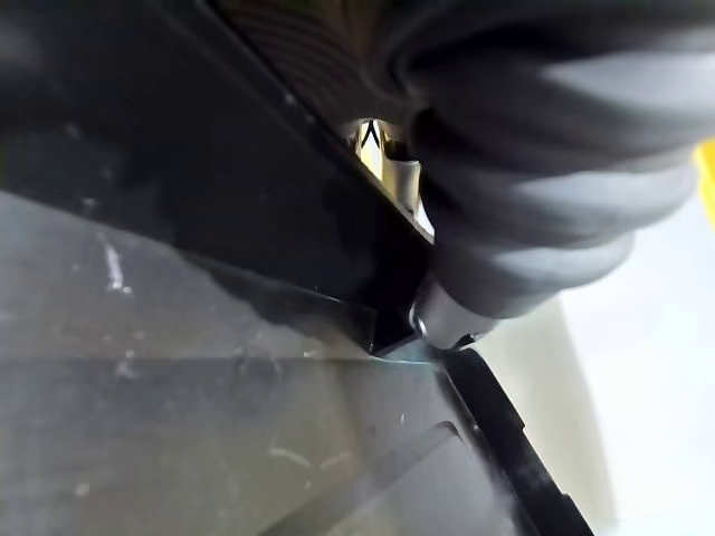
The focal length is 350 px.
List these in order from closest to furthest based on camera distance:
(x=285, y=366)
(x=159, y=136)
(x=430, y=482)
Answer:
(x=159, y=136) < (x=285, y=366) < (x=430, y=482)

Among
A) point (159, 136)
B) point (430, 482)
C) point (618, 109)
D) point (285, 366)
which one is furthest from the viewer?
point (430, 482)

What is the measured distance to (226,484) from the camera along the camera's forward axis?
0.222 ft

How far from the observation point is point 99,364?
60 millimetres

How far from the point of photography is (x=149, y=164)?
70mm

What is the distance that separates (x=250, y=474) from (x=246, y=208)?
60mm

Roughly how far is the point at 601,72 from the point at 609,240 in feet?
0.10

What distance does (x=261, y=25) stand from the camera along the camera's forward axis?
0.07m

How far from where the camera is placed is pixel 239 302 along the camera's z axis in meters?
0.09

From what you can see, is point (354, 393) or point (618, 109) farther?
point (354, 393)

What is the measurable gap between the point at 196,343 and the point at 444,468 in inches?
4.27

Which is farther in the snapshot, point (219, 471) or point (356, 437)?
point (356, 437)

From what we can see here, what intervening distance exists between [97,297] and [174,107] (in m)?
0.04

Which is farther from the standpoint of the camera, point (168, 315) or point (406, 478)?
point (406, 478)

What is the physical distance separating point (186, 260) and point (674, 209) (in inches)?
3.93

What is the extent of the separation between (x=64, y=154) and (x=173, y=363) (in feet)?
0.14

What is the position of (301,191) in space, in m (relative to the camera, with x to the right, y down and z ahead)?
(-0.016, -0.024, 0.088)

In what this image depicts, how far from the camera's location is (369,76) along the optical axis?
6.4cm

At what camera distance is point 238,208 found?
86mm

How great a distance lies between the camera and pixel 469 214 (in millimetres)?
70

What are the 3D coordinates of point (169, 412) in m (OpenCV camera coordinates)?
(-0.037, 0.023, 0.066)

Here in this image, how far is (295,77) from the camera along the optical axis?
0.08m

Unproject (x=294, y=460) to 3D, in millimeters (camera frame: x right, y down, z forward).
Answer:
(-17, 41, 83)
